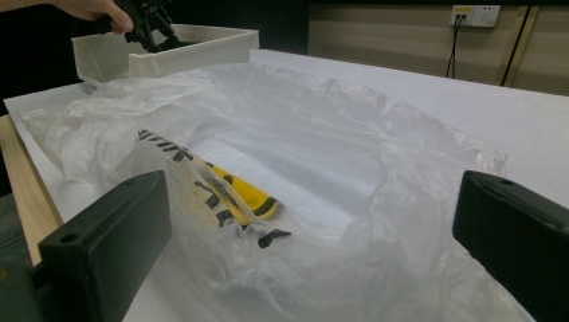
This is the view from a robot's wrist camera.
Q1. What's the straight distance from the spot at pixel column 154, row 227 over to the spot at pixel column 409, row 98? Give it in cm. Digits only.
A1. 38.6

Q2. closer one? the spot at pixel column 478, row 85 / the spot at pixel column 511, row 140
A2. spot at pixel column 511, row 140

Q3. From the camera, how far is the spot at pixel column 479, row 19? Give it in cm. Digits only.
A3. 121.4

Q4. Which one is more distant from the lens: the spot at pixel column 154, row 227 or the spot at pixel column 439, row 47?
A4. spot at pixel column 439, row 47

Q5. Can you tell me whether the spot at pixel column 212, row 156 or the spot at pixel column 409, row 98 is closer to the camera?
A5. spot at pixel column 212, row 156

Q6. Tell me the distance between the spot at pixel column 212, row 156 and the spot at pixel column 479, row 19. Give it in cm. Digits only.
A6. 141.5

